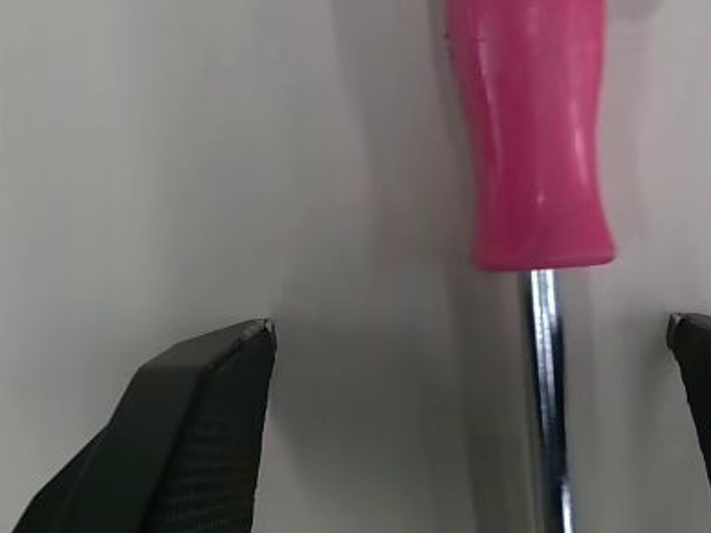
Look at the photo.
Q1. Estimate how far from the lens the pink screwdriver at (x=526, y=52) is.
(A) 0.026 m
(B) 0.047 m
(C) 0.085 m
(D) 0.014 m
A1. (C)

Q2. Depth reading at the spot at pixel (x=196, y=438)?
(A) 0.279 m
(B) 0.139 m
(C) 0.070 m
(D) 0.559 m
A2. (C)

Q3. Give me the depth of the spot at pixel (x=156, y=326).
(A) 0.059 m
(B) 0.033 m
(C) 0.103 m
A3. (C)

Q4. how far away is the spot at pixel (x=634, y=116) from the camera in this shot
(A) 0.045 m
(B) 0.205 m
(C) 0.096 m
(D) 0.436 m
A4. (C)

